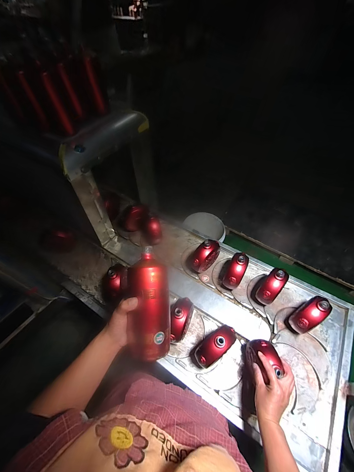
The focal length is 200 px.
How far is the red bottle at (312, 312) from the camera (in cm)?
66.8
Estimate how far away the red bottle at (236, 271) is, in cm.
76.5
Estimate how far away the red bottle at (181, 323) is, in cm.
65.8
